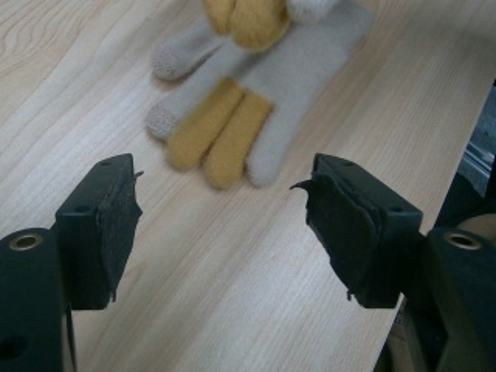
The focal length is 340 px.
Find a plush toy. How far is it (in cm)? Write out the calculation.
Location: (227, 120)
Opposite edges: (181, 33), (308, 111)
Size in the image = √((308 − 181)² + (111 − 33)²) = 149 px
Real size ≈ 9.7 cm
Depth = focal length × real size ÷ size in the image = 340 × 9.7 ÷ 149 = 22.1 cm
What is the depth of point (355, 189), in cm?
8.6
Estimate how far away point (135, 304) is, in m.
0.163
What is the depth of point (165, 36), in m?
0.233
